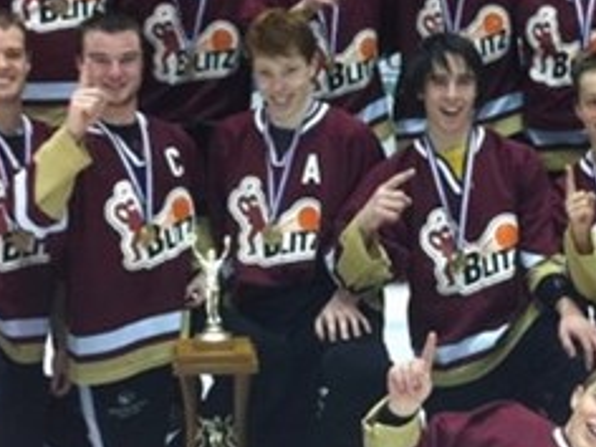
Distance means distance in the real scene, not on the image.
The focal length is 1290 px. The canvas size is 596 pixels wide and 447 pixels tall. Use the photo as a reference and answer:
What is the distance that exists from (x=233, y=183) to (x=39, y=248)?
0.47 m

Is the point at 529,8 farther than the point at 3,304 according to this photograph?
Yes

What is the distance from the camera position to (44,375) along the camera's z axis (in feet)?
9.63

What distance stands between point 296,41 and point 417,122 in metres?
0.76

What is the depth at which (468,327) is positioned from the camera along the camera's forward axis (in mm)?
2901

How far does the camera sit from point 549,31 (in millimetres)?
3392

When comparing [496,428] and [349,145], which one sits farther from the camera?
[349,145]

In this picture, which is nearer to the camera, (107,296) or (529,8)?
(107,296)

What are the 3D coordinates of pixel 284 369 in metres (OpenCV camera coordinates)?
(-0.03, 0.33, 2.95)

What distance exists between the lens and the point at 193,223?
2964mm

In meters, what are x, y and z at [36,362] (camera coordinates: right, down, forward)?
(-0.58, 0.31, 2.89)

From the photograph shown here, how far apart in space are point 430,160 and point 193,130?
2.48 feet

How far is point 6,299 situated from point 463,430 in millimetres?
1079

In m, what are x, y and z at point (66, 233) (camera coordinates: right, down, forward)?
(-0.50, 0.02, 2.83)

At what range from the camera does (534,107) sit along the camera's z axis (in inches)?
138

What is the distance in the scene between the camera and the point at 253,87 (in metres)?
3.43

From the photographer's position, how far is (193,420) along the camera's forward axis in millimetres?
2825

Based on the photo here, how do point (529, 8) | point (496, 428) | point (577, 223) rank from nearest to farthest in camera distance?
point (496, 428) → point (577, 223) → point (529, 8)

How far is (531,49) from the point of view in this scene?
345 cm

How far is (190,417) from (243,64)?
3.50 ft

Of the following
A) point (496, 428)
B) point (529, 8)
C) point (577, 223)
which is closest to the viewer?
point (496, 428)

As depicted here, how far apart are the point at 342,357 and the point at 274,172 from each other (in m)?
0.46

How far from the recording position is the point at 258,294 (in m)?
3.01
